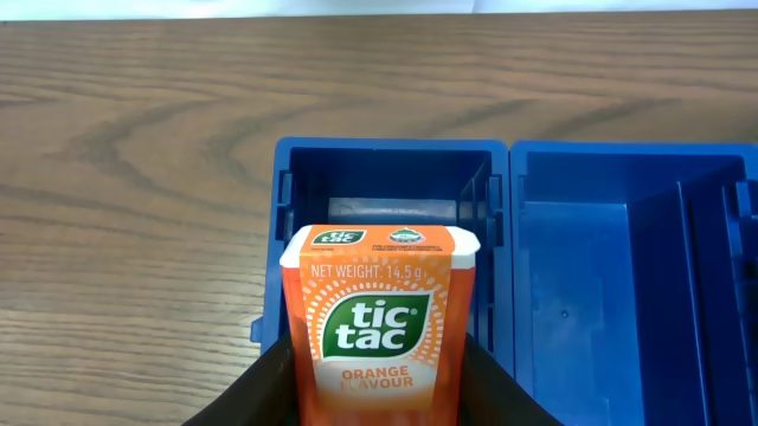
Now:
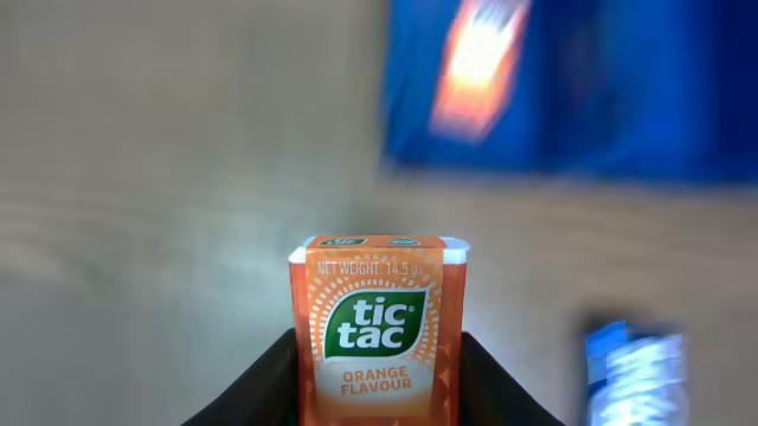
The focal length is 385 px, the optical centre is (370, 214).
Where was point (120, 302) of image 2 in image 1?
out of view
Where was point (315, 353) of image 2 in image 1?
moved
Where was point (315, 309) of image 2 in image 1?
moved
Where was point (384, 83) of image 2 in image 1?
hidden
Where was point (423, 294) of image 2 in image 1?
moved
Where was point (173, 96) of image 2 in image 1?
[103, 359]
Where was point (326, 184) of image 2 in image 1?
out of view
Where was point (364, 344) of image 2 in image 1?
moved
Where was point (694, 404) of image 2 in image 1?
out of view
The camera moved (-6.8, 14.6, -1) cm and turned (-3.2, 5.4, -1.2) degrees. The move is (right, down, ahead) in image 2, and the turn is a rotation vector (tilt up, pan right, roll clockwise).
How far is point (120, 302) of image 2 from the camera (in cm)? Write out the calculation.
In image 1: out of view, so can't triangulate
Estimated depth ~ 21.6 cm
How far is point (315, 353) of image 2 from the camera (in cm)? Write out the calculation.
In image 1: it moved, so can't triangulate
Estimated depth ~ 7.7 cm
